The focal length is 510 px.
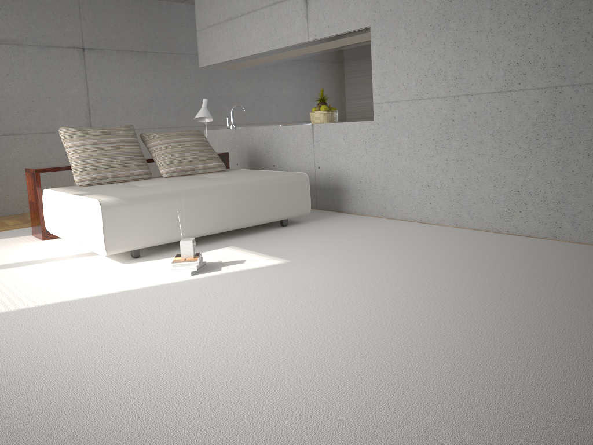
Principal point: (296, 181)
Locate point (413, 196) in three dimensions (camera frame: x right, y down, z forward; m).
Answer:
(1.14, 0.15, 5.02)

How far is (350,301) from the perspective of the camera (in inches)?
113

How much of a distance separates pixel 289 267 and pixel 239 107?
6.17 meters

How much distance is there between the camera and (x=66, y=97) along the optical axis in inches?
293

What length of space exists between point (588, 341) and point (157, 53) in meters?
7.56

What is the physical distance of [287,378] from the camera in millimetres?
2039

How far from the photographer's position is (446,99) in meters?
4.63

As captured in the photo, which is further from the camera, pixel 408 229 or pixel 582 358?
pixel 408 229

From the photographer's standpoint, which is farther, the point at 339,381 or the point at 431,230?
the point at 431,230

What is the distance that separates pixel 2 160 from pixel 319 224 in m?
4.65

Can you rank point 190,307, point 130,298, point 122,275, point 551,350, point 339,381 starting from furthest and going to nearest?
point 122,275
point 130,298
point 190,307
point 551,350
point 339,381

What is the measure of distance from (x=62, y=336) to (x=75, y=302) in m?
0.55

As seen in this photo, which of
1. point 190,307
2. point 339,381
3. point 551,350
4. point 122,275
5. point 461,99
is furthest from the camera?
point 461,99

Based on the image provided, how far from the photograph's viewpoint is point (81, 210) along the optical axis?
13.6 ft

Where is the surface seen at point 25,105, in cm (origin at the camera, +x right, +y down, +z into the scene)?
(-376, -106, 710)

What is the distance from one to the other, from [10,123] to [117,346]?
5.71m

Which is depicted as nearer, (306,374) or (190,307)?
(306,374)

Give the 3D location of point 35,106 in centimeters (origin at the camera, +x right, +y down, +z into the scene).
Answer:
(-366, -105, 717)

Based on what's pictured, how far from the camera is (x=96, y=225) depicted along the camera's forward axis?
390cm

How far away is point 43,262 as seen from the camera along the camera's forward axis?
420 cm

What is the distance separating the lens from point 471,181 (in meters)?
4.53

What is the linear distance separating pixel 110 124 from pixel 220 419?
6845 millimetres

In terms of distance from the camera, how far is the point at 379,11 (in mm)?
5094
